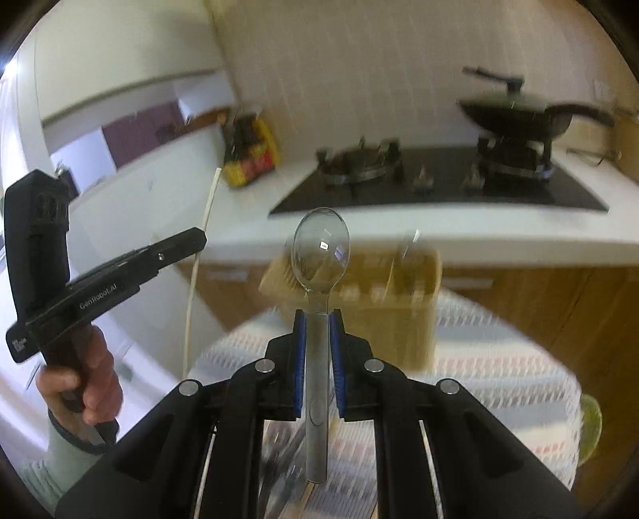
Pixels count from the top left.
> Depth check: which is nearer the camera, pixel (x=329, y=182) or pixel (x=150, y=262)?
pixel (x=150, y=262)
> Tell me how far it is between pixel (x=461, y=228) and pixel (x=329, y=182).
13.8 inches
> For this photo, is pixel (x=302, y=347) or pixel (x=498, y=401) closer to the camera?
pixel (x=302, y=347)
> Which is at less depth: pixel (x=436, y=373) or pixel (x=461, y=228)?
pixel (x=436, y=373)
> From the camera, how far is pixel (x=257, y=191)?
27.8 inches
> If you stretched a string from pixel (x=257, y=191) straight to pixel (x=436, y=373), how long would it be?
25.9 inches
